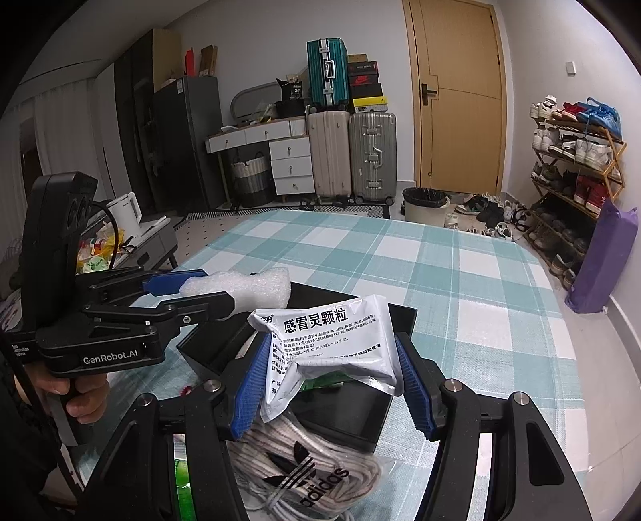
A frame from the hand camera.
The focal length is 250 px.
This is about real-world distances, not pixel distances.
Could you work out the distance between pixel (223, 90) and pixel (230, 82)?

12.0 cm

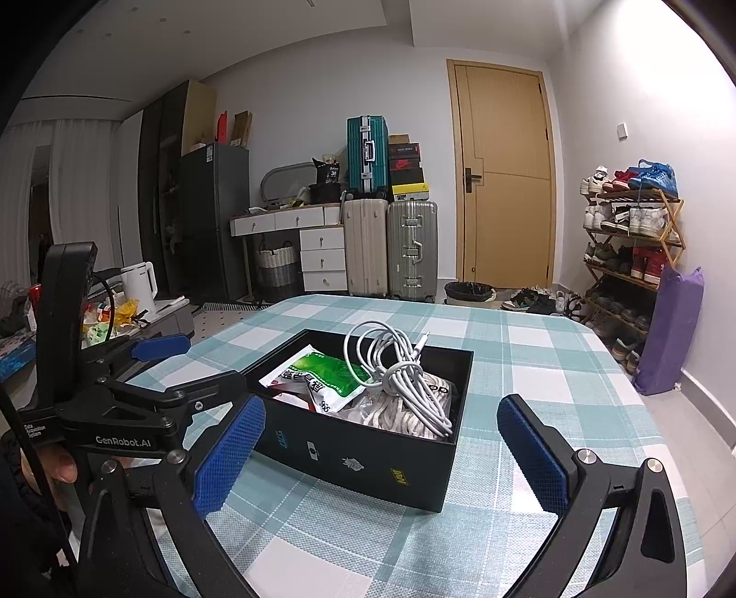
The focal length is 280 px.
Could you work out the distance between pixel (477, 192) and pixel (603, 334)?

151.7 cm

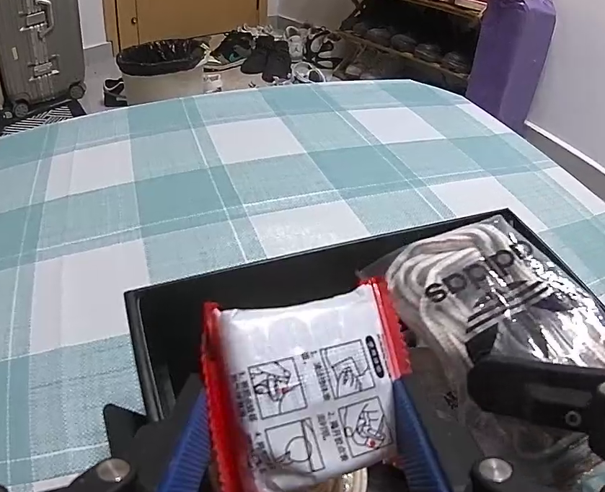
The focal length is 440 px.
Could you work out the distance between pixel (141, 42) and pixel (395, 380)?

240.4 cm

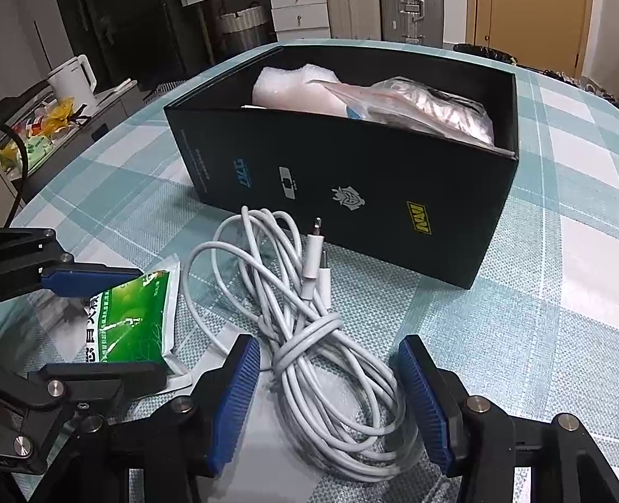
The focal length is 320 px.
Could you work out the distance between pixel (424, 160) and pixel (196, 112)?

11.3 cm

